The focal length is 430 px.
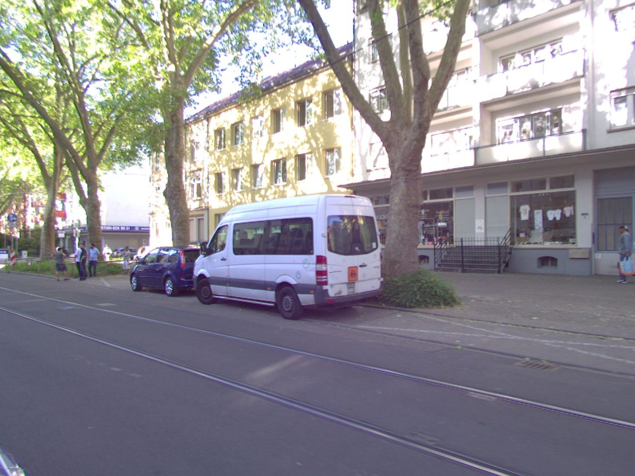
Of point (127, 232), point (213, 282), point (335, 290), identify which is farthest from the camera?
point (127, 232)

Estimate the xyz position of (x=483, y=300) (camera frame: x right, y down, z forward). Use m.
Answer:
(4.34, 1.60, 10.97)

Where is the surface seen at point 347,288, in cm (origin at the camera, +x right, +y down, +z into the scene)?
(61, 100, 871)

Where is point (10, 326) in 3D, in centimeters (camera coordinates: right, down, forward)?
(-621, 175, 893)

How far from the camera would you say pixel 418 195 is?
10673 mm

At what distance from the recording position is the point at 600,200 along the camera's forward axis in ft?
54.2

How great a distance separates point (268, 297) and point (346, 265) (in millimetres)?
2054

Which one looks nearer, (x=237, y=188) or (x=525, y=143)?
(x=525, y=143)

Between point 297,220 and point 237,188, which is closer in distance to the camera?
point 297,220

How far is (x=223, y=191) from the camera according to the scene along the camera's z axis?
36544 mm

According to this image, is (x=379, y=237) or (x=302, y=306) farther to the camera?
(x=379, y=237)

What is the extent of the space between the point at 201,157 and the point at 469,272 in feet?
91.0

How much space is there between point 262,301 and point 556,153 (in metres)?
15.5

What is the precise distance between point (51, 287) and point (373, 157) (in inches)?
690

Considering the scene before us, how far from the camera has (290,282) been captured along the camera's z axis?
898 centimetres

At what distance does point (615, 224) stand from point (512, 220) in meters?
4.15

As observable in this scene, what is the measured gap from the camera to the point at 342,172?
85.6ft

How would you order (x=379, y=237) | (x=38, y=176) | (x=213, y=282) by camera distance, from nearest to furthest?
1. (x=379, y=237)
2. (x=213, y=282)
3. (x=38, y=176)

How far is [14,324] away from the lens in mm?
9037

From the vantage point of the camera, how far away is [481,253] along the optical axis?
1939 centimetres

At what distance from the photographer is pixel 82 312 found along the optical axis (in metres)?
10.9

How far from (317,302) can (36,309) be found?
324 inches

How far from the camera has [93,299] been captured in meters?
14.4
